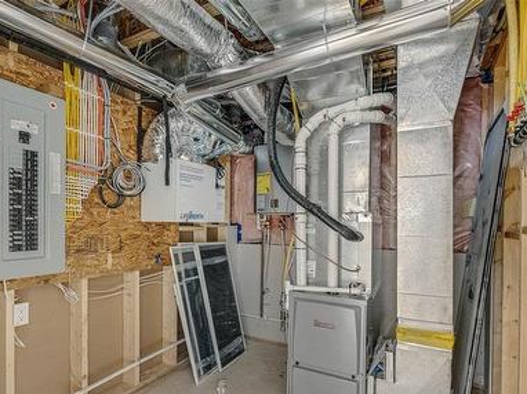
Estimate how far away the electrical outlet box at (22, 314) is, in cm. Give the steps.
Endpoints: (21, 302), (21, 326)
True size ≈ 14.6 cm
Apparent size = 326 − 302 = 24 px
Focal length ≈ 340 px
Distance = focal length × true size / apparent size = 340 × 14.6 / 24 = 206.8 cm
